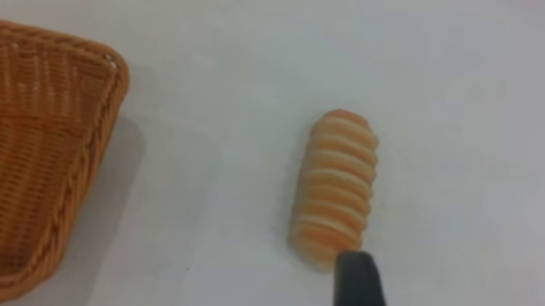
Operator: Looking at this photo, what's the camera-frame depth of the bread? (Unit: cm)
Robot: Close to 44.4 centimeters.
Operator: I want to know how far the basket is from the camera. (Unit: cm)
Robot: It's roughly 47.1 centimeters from the lens.
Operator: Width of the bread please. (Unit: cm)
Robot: 6.1 centimeters or so.
